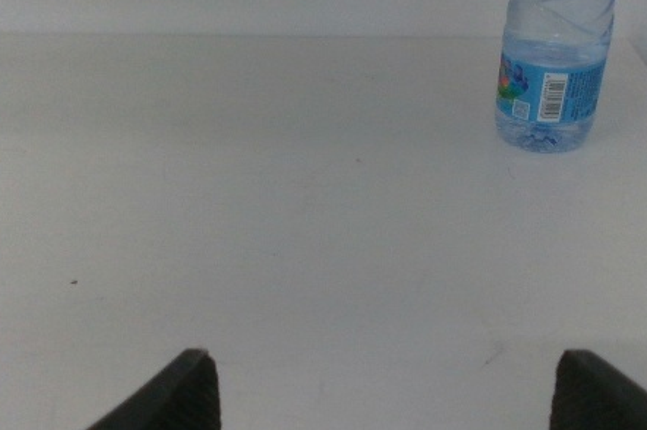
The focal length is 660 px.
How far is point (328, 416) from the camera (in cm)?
27.4
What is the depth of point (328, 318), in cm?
32.1
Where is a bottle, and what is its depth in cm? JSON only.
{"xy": [559, 13], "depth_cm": 39.0}
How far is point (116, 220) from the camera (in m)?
0.391
